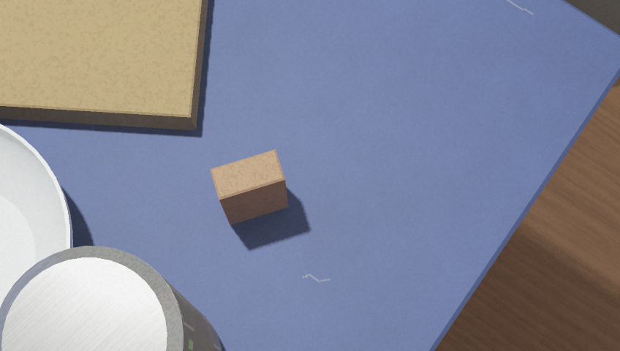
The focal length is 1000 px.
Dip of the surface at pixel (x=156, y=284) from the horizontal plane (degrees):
45 deg
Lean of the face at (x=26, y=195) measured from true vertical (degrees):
47 deg
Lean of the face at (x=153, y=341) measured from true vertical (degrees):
90 deg
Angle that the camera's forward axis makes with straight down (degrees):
14 deg
